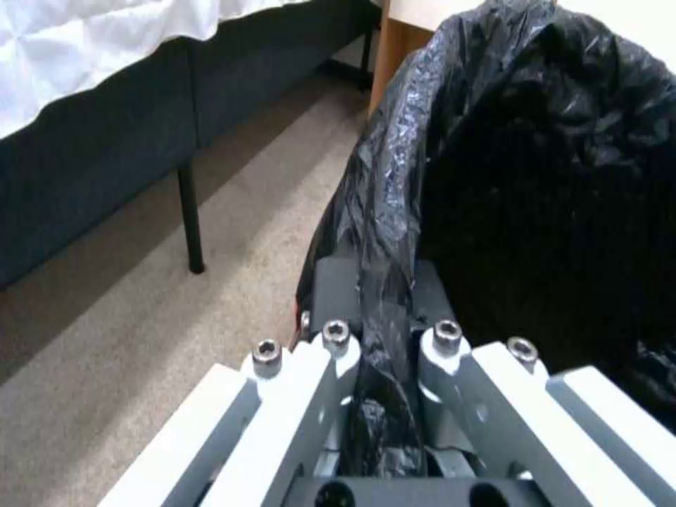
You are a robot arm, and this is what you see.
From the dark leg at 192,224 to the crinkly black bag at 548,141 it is 557 mm.
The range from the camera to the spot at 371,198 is 109 mm.
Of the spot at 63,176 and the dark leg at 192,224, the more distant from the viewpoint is the dark leg at 192,224.
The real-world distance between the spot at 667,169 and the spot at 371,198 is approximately 158 mm.
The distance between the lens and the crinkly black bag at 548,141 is 174 mm.
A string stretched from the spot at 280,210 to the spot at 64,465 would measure 505 mm.
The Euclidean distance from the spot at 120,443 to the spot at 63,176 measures 258 mm.
